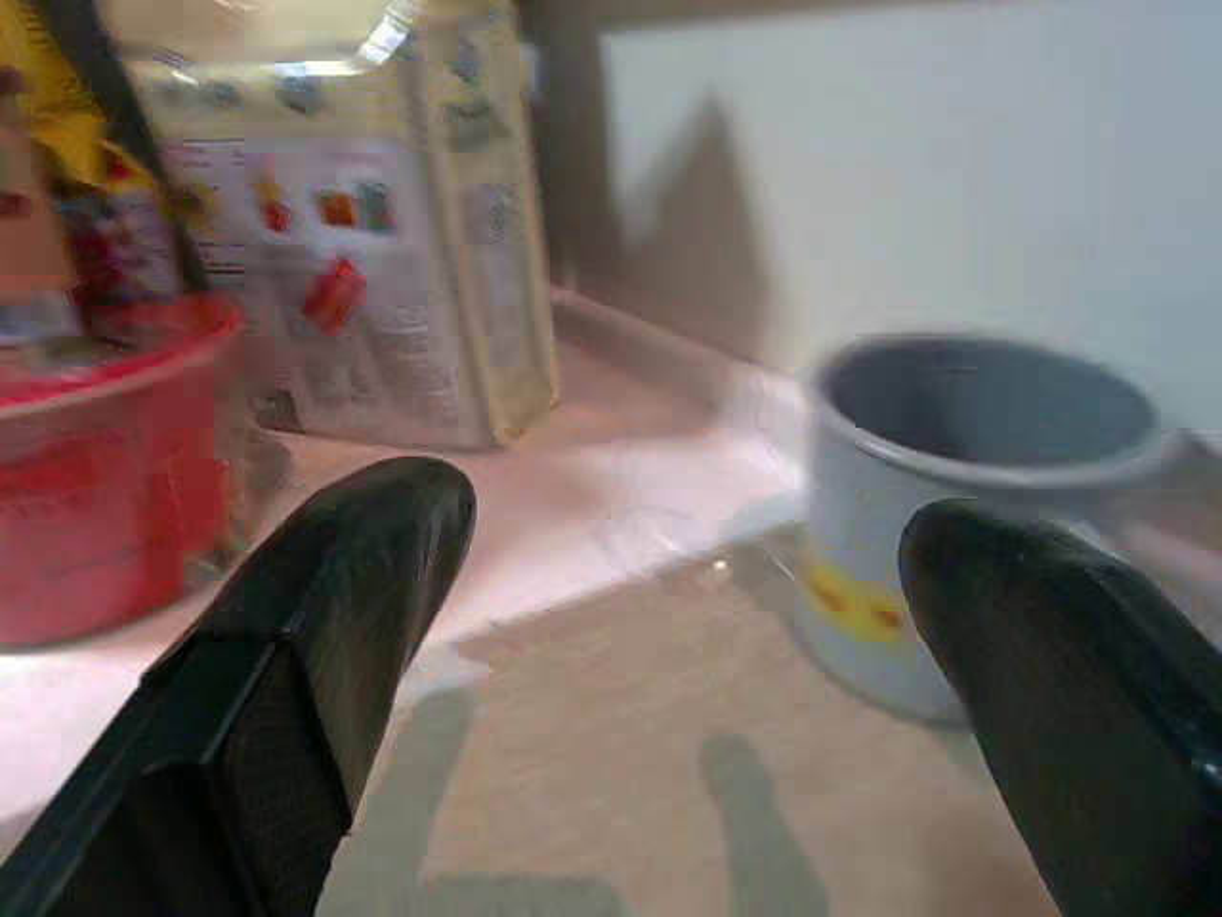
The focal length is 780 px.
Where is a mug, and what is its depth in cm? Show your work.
Position in the image: (927, 419)
Endpoints: (811, 651), (1044, 351)
Span in pixels = √((1044 − 811)² + (651 − 351)²) = 380 px
Physical span ≈ 10.6 cm
Depth = focal length × physical span ÷ span in pixels = 780 × 10.6 ÷ 380 = 21.8 cm
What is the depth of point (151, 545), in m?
0.242
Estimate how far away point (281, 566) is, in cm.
7.1
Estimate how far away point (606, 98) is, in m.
0.387
